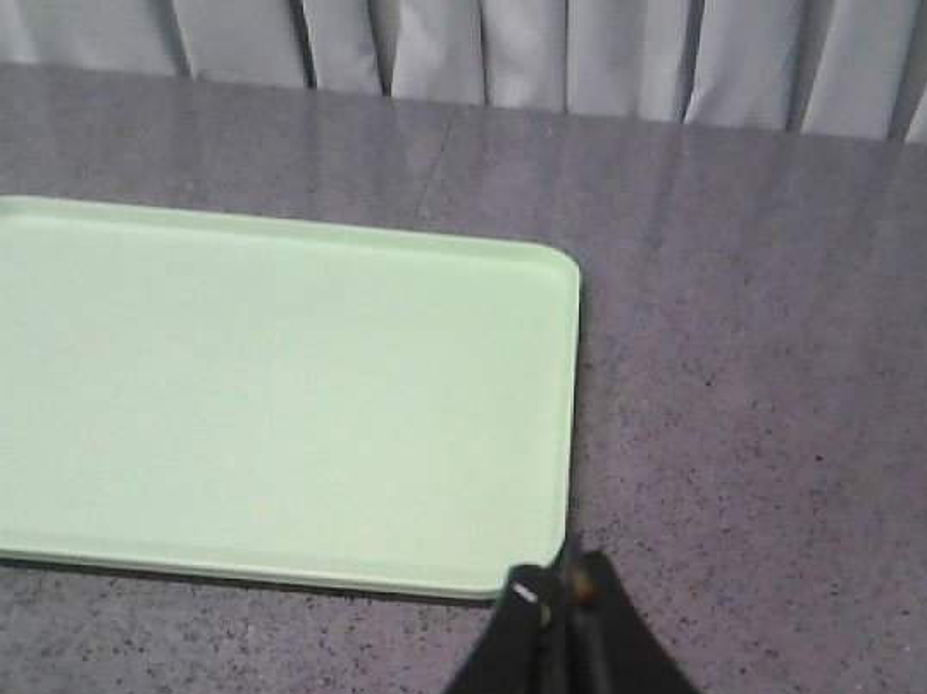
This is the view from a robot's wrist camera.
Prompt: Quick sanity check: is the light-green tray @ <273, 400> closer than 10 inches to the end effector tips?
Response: No.

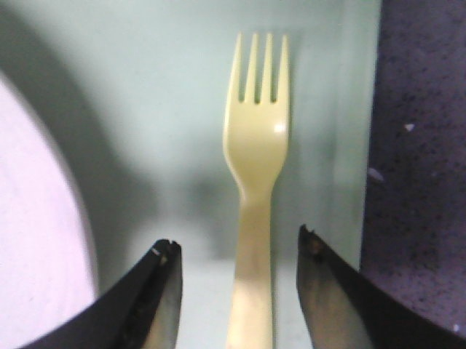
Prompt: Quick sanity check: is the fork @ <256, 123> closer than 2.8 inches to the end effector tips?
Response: Yes.

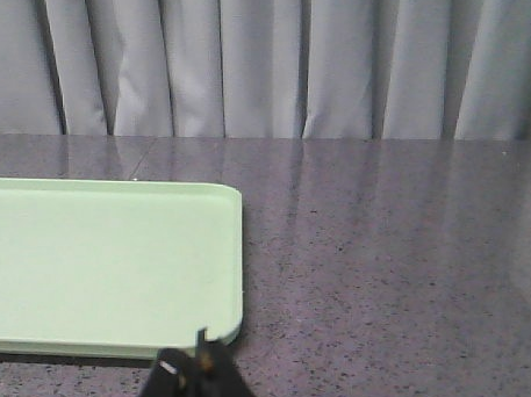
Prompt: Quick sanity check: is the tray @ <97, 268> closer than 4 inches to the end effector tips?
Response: No.

